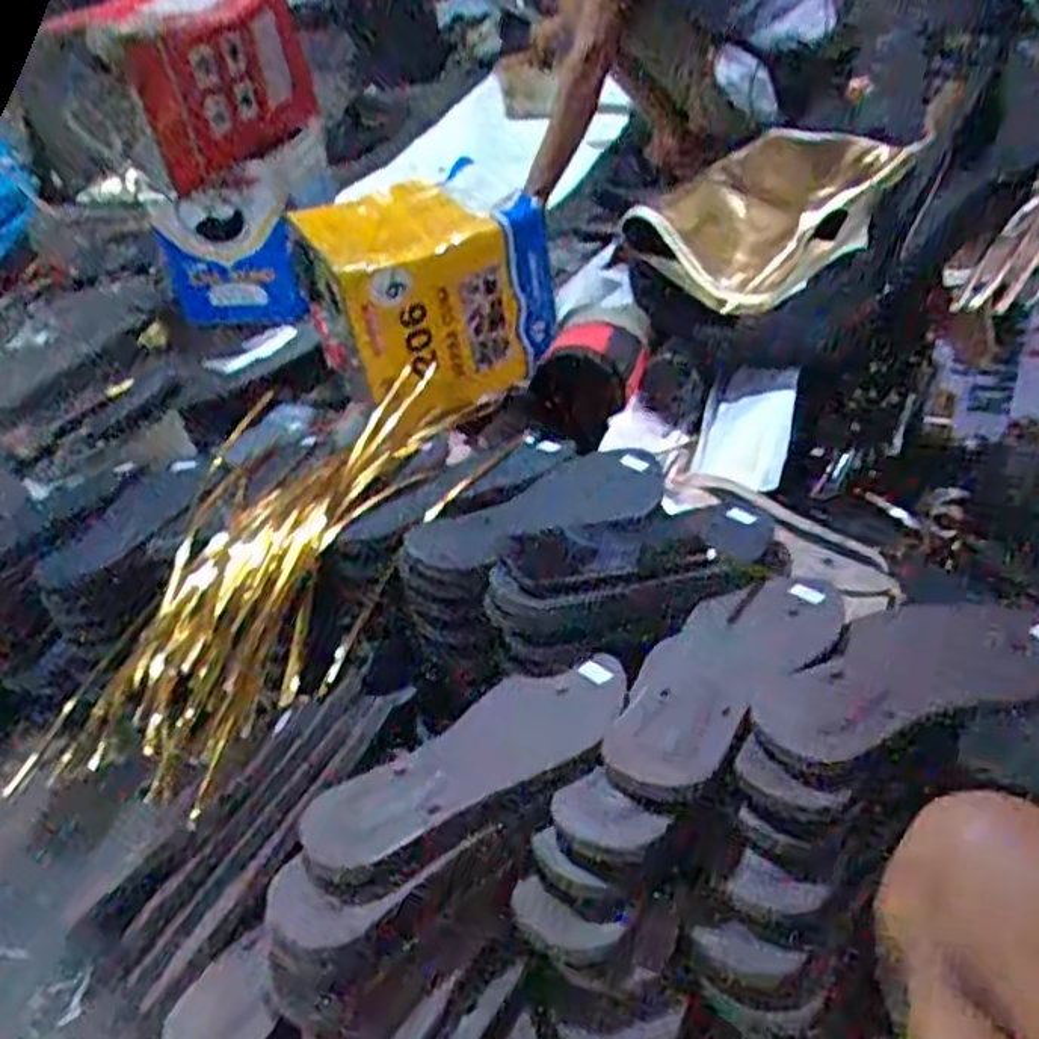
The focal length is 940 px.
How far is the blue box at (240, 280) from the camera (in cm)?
156.2
